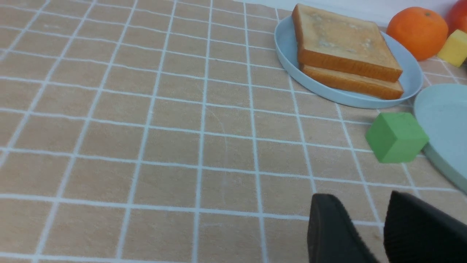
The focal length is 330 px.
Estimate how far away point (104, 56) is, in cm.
34.4
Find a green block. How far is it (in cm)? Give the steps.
Position in the image: (396, 136)
Edge pixels: (379, 114), (411, 160)
Size in pixels = √((411 − 379)² + (160 − 114)²) = 56 px
Physical size ≈ 5.4 cm
Distance from the camera = focal length × physical size ÷ size in pixels = 330 × 5.4 ÷ 56 = 31.8 cm
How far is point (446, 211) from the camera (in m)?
0.285
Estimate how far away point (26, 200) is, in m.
0.226
